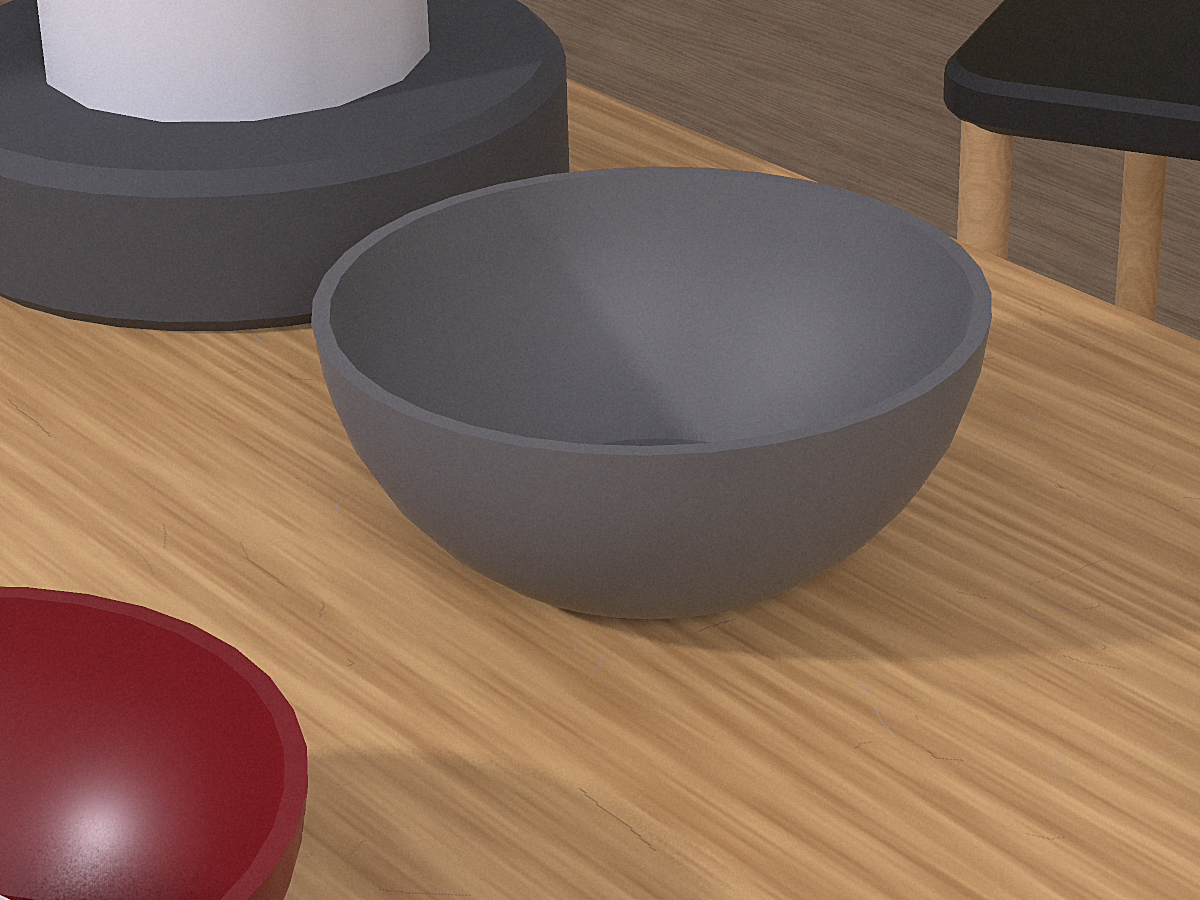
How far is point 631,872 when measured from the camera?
0.42 m

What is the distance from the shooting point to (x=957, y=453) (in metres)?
0.53

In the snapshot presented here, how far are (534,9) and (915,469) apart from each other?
2.61 metres

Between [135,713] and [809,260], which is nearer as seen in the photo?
[135,713]

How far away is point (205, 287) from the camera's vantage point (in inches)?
22.73

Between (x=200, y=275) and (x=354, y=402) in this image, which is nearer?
(x=354, y=402)

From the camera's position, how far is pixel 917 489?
47.2 centimetres

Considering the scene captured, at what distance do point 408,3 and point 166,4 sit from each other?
0.181 feet

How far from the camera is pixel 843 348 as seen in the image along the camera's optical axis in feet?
1.71

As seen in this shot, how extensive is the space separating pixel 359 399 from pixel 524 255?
8.1 cm

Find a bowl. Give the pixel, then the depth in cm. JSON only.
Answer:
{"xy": [652, 361], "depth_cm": 53.4}

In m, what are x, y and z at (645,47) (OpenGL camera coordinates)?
(0.046, 0.405, -2.916)

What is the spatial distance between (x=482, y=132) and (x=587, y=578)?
163mm

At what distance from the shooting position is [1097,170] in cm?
260.5

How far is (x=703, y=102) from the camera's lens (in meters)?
2.78

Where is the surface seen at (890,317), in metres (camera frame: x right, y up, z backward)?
(0.051, 0.023, -0.513)

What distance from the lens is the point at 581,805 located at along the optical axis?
436mm

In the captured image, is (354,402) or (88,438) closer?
(354,402)
